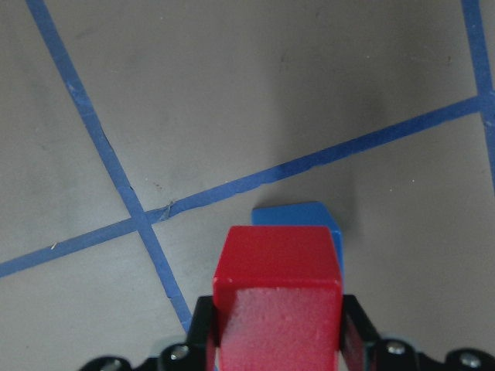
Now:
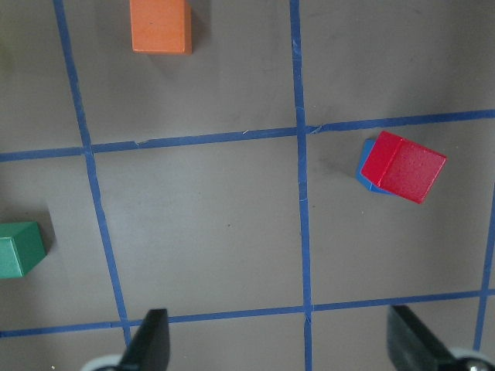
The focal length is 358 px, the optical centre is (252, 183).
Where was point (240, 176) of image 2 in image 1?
[75, 311]
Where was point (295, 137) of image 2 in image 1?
[135, 233]
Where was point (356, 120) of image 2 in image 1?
[226, 183]
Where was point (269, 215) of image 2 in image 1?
[144, 354]
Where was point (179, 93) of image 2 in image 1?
out of view
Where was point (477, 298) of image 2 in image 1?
out of view
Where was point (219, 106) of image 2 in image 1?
out of view
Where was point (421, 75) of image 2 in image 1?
[308, 80]
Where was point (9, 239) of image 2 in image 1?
out of view
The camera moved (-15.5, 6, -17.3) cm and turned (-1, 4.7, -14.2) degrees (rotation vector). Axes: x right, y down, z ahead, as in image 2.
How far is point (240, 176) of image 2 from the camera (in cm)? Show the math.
In image 1: (75, 311)
Lens distortion: small
With the camera's turn undone = (75, 311) rotated by (1, -4.7, 14.2) degrees = (11, 257)
Shift in x = 11 - 240 = -229 px
Pixels from centre = 11 - 252 = -241 px
Depth = (focal length * move right - pixels from centre * move ahead) / shift = (358 * (-15.5) - (-241) * (-17.3)) / (-229) = (-5549 - 4169.3) / (-229) = -9718.3 / (-229) = 42.4 cm
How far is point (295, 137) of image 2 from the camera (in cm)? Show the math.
In image 1: (135, 233)
Lens distortion: small
With the camera's turn undone = (135, 233) rotated by (1, -4.7, 14.2) degrees = (94, 193)
Shift in x = 94 - 295 = -201 px
Pixels from centre = 94 - 252 = -158 px
Depth = (focal length * move right - pixels from centre * move ahead) / shift = (358 * (-15.5) - (-158) * (-17.3)) / (-201) = (-5549 - 2733.4) / (-201) = -8282.4 / (-201) = 41.2 cm
